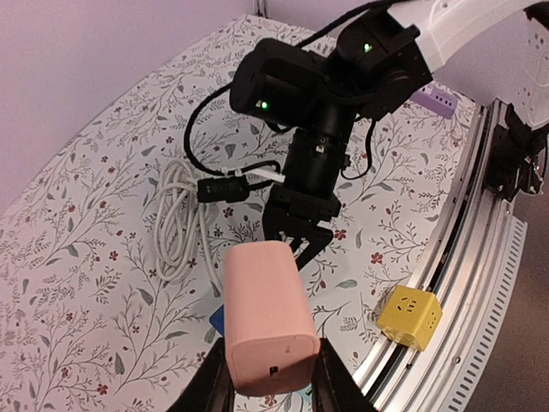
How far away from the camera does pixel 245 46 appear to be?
0.668m

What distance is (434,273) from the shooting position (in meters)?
0.378

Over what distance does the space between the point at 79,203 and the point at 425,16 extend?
1.888 feet

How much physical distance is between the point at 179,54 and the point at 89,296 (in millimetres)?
610

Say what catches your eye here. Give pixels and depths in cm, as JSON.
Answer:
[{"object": "pink plug", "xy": [264, 318], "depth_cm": 8.0}]

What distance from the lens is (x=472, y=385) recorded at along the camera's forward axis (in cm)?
28.0

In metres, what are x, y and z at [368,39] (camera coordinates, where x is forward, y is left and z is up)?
(0.212, -0.081, 0.137)

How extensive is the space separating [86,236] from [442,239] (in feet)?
1.900

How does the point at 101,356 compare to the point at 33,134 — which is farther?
the point at 33,134

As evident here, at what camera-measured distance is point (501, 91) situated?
53.6cm

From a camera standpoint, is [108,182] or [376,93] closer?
[376,93]

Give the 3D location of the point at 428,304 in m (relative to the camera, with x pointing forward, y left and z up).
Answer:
(0.296, -0.184, -0.121)

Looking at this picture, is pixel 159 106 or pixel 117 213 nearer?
pixel 117 213

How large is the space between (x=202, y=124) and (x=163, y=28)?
309mm

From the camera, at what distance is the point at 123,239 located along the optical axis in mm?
423

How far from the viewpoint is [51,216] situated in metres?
0.452

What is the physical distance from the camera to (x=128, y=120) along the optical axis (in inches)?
22.01

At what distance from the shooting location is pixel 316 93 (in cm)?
23.7
